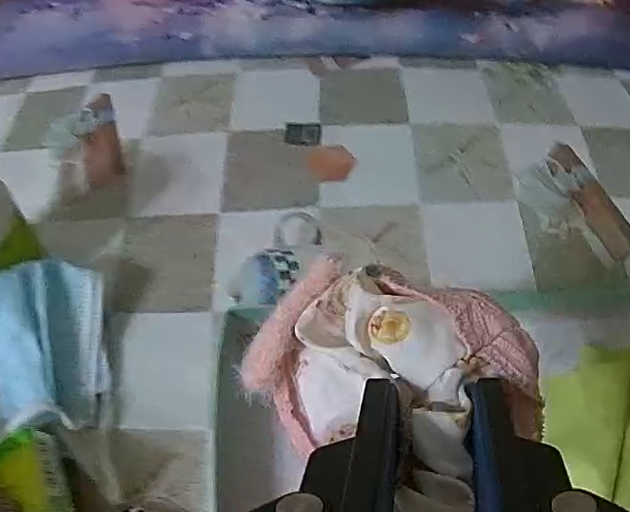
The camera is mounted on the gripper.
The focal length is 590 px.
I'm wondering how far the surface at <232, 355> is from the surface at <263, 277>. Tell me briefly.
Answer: Somewhere around 2.3 inches.
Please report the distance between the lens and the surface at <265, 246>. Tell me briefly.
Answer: I'd estimate 13.4 inches.
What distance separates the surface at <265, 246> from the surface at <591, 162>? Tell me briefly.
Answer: They're about 8.8 inches apart.
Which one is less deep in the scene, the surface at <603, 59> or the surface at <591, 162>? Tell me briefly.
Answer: The surface at <591, 162> is in front.
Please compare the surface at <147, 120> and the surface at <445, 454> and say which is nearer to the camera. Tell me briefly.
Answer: Should be the surface at <445, 454>.
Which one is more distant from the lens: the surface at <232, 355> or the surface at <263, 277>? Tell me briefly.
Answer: The surface at <263, 277>.
